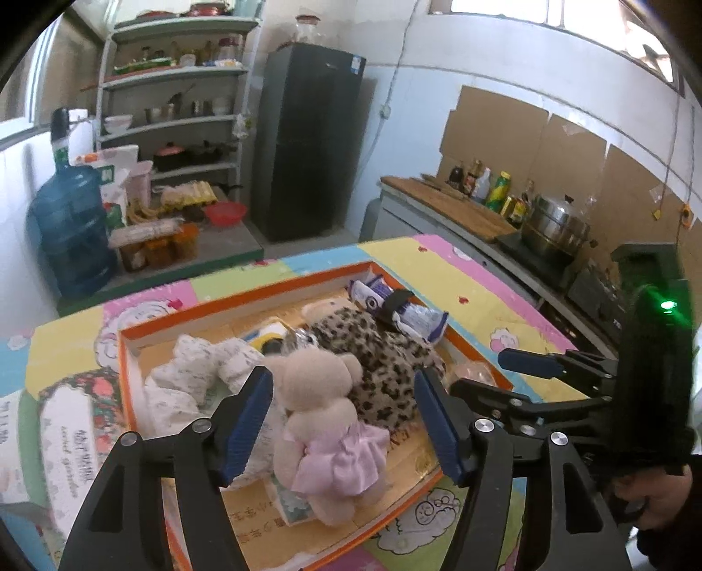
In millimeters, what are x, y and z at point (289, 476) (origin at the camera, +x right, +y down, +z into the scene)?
(-30, 94, 121)

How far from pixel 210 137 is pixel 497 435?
86.43 inches

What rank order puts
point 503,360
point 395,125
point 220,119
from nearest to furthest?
1. point 503,360
2. point 220,119
3. point 395,125

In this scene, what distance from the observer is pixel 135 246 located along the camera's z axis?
2.177 ft

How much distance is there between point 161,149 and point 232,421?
197.0 cm

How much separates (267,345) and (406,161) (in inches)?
70.64

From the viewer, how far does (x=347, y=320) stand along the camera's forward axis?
19.8 centimetres

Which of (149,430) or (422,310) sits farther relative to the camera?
(422,310)

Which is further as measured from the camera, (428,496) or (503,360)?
(503,360)

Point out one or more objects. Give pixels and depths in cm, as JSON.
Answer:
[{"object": "white patterned cloth", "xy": [192, 374], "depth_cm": 14.6}, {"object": "steel pot", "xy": [557, 229], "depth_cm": 69.6}, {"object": "leopard-print plush", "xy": [381, 364], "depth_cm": 18.4}, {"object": "shallow orange-rimmed box", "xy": [247, 298], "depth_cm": 25.6}, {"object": "blue-white packet", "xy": [423, 320], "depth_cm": 26.5}, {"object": "pink dress", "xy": [339, 463], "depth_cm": 12.4}]

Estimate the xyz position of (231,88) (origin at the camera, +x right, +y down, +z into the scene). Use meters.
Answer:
(-0.845, -1.565, 1.407)

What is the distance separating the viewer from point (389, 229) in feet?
4.022

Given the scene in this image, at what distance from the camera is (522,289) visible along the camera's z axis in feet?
2.522

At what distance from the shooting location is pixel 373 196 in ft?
6.471

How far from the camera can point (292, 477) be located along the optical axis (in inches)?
4.75

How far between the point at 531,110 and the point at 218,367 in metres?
1.577

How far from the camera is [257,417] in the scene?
0.098 meters

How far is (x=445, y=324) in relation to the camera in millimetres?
261
